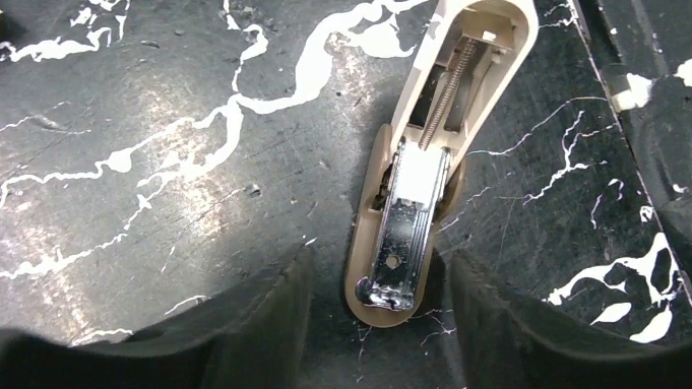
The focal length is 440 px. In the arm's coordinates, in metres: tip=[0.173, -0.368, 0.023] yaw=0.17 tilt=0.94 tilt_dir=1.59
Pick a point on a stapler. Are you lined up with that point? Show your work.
Stapler: pixel (482, 29)
Going straight down, the gripper lands at: (379, 253)
Offset right in the picture ~ 0.013 m
Offset up in the picture ~ 0.056 m
Picture right, in the arm's axes = (cos(yaw), sin(yaw)) = (cos(0.17), sin(0.17)) = (0.986, 0.169)
Picture up, in the arm's axes = (-sin(yaw), cos(yaw)) = (-0.169, 0.986)
Move = offset right * picture right + offset up * picture up = 0.013 * (0.986, 0.169) + 0.056 * (-0.169, 0.986) = (0.003, 0.057) m
Target = tip + move = (0.173, -0.368) + (0.003, 0.057) = (0.176, -0.311) m
Length of the move = sqrt(0.003**2 + 0.057**2) = 0.057 m
Lined up (within 0.02 m)? 0.057 >= 0.02, so no
